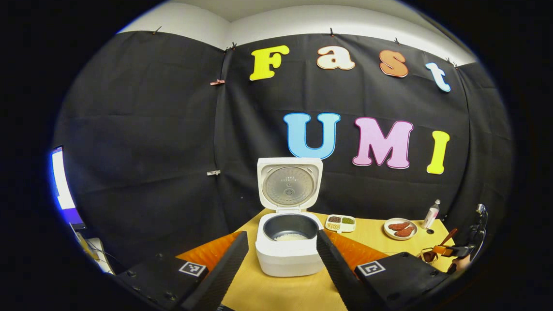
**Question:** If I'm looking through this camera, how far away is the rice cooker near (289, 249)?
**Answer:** roughly 34 cm

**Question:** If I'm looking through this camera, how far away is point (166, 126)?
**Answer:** roughly 71 cm

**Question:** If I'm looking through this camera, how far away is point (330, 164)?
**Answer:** roughly 84 cm

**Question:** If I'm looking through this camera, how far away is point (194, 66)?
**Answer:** roughly 79 cm

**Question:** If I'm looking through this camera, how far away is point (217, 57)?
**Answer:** roughly 95 cm

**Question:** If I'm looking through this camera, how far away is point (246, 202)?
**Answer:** roughly 111 cm

